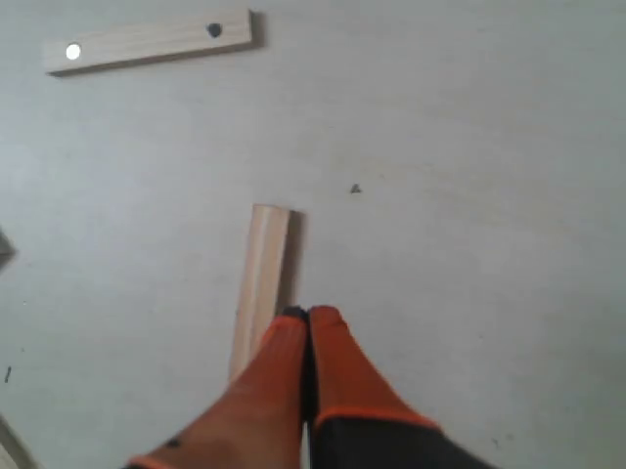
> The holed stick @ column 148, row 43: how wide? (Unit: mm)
19 mm
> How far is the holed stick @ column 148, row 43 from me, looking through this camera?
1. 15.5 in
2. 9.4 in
2
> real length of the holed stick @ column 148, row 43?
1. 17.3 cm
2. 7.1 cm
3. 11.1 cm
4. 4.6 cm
3
